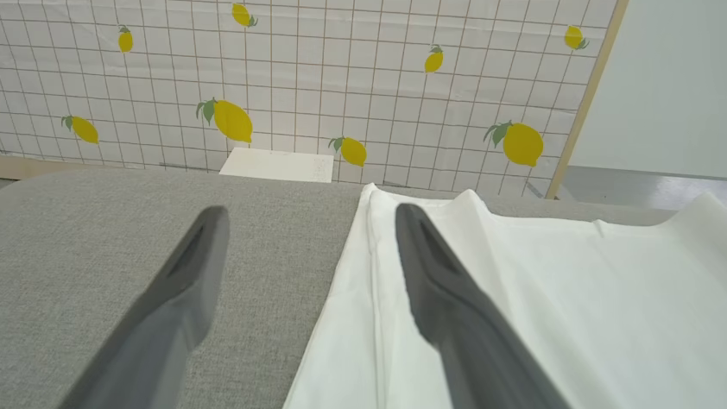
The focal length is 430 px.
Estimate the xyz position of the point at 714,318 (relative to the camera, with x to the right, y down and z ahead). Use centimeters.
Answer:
(20.4, 6.7, 27.9)

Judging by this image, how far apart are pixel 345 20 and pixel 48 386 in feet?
2.291

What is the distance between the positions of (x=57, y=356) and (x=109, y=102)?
75.8 centimetres

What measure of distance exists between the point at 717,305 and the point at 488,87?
0.587 metres

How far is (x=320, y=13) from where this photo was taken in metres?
0.725

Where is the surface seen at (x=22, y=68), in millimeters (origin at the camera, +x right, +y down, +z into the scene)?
(-686, -276, 744)

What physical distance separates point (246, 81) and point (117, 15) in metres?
0.263

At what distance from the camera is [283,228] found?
0.310 meters

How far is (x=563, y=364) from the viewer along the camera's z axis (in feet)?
0.775

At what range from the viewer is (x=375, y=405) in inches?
7.90

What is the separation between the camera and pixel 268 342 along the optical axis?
220 millimetres

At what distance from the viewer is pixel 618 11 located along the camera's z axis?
74.7 centimetres

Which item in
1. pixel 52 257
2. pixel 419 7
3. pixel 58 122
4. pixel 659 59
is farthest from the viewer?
pixel 659 59

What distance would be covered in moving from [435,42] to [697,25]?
0.570 meters

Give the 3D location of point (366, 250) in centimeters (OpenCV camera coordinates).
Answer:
(0.1, 3.1, 29.6)

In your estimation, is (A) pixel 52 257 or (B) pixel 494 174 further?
(B) pixel 494 174

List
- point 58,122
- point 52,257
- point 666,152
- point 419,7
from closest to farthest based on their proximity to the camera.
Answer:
point 52,257
point 419,7
point 58,122
point 666,152

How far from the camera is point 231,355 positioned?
21.1cm

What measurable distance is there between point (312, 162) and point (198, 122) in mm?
249

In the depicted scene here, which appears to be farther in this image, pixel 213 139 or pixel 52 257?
pixel 213 139

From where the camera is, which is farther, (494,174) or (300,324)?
(494,174)

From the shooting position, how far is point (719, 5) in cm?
90.7

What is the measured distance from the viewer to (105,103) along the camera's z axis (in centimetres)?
79.5
